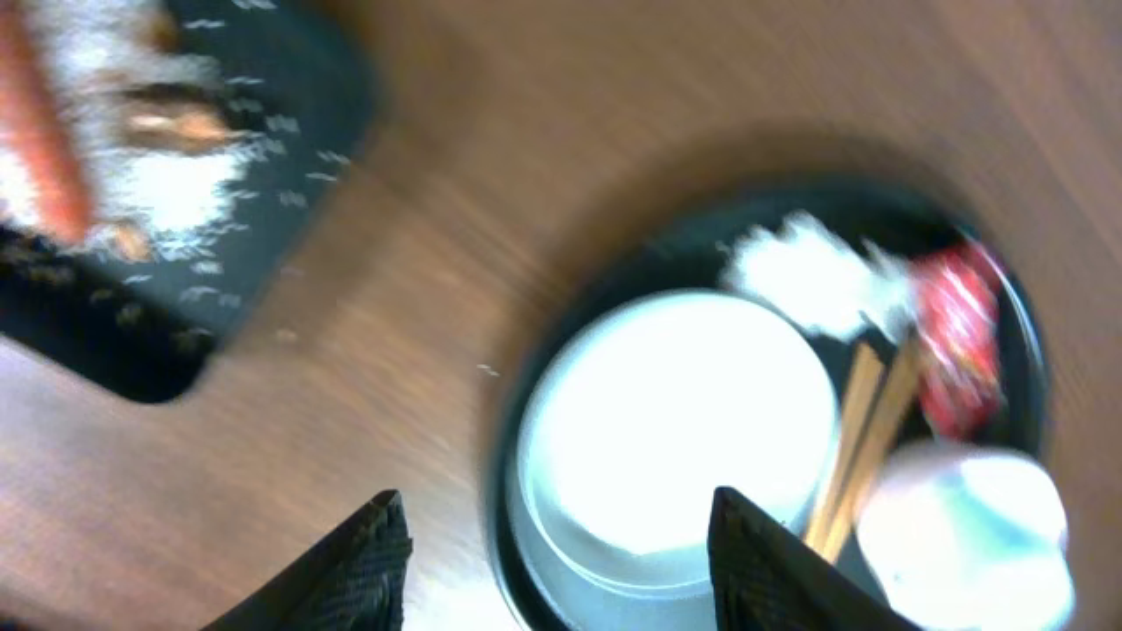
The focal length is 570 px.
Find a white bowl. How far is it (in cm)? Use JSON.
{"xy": [684, 405], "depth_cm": 33.7}
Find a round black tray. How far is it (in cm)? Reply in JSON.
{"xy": [873, 211], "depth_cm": 32.1}
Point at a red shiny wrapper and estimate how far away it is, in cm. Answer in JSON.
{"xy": [956, 277], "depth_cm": 31.8}
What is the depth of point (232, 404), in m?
0.30
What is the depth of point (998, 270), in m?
0.33
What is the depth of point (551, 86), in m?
0.29
